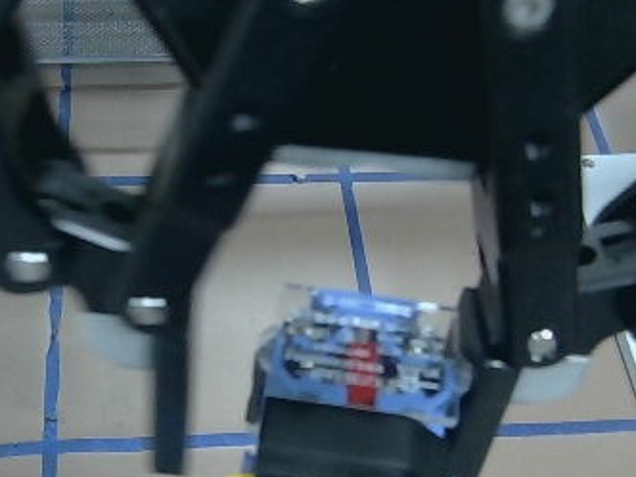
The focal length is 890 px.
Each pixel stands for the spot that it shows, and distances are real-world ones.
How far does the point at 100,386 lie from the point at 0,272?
0.51 metres

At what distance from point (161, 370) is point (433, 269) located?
23.45 inches

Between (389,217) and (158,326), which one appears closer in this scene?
(158,326)

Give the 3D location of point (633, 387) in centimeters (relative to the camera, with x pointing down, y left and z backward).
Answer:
(11.4, -23.7, -68.4)

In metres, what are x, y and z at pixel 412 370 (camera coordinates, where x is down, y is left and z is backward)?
(0.024, -0.017, -0.159)

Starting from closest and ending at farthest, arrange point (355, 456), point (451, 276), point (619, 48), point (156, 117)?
point (619, 48) < point (355, 456) < point (451, 276) < point (156, 117)

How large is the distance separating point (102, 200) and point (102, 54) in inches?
28.05

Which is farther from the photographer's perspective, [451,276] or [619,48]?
[451,276]

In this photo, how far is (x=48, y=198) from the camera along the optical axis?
0.433ft

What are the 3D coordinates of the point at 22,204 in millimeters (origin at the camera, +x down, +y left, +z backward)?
(-5, 43, -127)

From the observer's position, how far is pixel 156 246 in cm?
12.9

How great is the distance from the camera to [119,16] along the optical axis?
0.84m

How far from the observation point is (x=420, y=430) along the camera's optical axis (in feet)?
0.51

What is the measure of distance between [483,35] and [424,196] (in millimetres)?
666

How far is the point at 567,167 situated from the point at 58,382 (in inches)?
21.94

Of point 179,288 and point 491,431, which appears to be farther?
point 491,431

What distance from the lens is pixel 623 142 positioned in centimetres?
84.4

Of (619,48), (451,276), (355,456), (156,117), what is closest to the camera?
(619,48)

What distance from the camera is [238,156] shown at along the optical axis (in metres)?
0.12

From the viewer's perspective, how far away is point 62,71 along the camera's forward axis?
2.650 ft

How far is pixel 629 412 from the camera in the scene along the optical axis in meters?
0.67

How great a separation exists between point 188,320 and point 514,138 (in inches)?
2.21

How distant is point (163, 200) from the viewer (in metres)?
0.12
